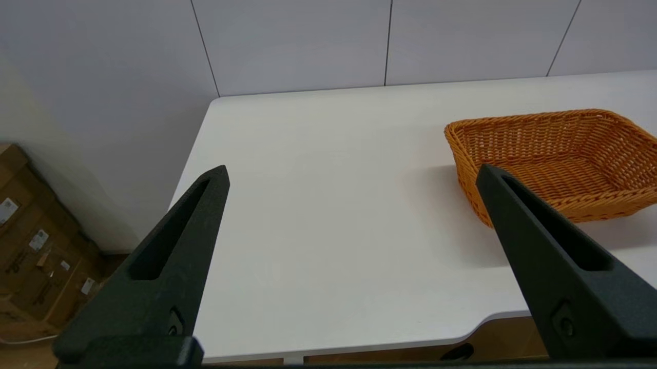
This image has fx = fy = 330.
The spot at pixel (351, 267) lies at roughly 43.5 centimetres from the camera.
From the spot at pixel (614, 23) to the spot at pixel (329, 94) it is 64.7 centimetres.
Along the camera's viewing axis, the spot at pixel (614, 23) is 72.5 centimetres out.
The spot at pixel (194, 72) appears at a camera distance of 73.2 centimetres.
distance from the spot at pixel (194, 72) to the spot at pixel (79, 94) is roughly 28.3 centimetres
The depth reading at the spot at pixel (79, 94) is 75.8 centimetres.
